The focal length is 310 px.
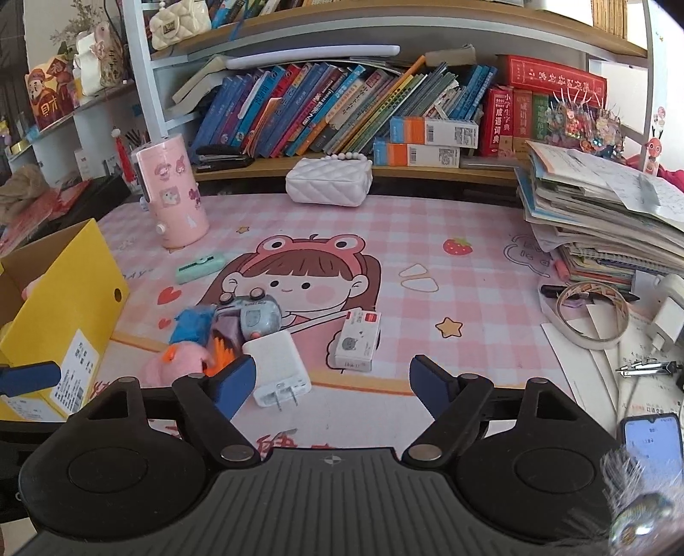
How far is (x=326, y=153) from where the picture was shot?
1.912 feet

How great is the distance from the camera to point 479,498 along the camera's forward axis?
0.041 meters

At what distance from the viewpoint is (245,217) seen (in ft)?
1.609

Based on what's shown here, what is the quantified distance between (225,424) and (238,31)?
585 millimetres

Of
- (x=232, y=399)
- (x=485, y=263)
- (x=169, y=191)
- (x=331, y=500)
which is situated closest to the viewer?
(x=331, y=500)

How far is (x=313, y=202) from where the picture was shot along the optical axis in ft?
1.562

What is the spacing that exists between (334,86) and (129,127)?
776mm

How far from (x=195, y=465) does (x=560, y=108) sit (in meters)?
0.593

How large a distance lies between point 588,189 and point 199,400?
14.10 inches

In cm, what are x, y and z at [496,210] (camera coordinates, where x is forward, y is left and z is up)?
(43.7, -25.8, 11.4)

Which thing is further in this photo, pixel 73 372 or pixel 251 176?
pixel 251 176

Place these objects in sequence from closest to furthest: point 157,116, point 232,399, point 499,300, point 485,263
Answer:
1. point 232,399
2. point 499,300
3. point 485,263
4. point 157,116

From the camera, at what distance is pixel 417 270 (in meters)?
0.344

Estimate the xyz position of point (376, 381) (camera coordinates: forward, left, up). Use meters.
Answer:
(0.241, -0.037, -0.077)

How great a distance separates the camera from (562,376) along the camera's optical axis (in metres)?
0.210

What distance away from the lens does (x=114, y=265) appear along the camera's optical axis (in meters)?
0.337

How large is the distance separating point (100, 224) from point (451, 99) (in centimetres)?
77.9

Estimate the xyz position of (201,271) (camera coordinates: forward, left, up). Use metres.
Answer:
(0.371, 0.157, 0.015)

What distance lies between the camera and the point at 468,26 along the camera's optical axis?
1.231ft

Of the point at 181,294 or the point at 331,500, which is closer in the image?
the point at 331,500

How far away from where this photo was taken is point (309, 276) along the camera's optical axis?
0.354 m

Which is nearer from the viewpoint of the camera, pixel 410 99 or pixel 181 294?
pixel 181 294

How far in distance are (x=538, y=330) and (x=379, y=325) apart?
0.157m
